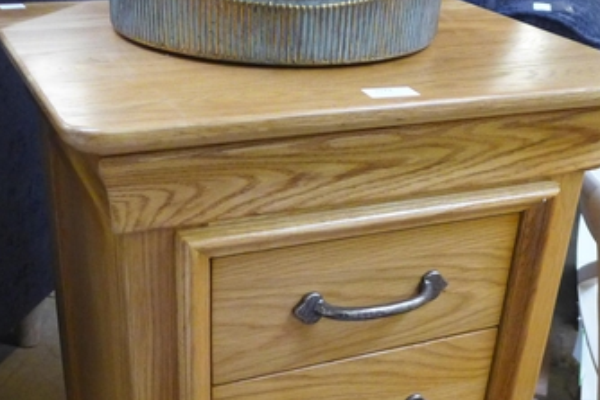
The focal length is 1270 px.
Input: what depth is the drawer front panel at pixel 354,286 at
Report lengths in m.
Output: It's roughly 1.147 meters from the lens.
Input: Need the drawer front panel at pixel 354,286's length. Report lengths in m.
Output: Somewhere around 0.273 meters.
